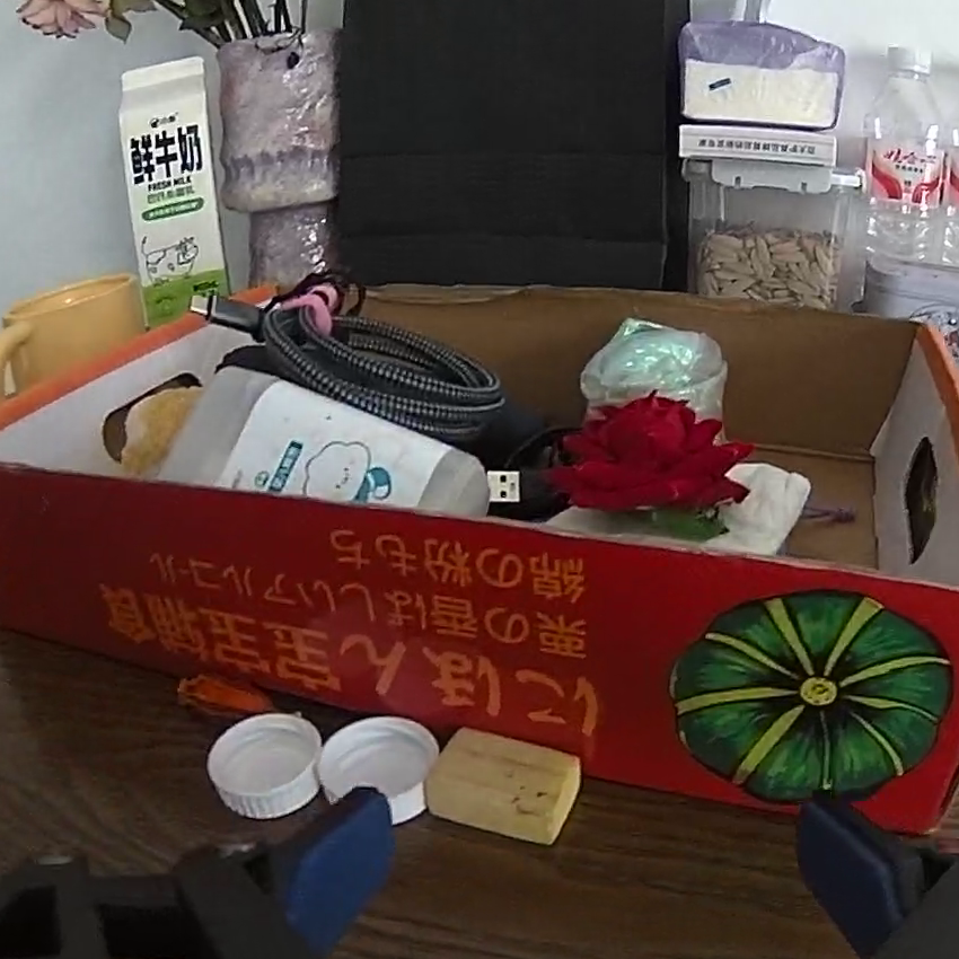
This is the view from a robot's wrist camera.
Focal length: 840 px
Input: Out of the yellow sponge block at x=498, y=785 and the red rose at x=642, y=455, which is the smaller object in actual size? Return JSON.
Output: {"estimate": "yellow sponge block"}
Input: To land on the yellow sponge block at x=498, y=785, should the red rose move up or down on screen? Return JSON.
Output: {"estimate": "down"}
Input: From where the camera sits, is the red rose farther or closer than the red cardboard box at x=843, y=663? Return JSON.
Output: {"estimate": "farther"}
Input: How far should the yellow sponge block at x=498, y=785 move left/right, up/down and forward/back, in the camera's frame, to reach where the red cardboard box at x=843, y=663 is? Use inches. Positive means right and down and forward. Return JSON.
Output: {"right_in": 2.9, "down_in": -1.2, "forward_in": -1.0}
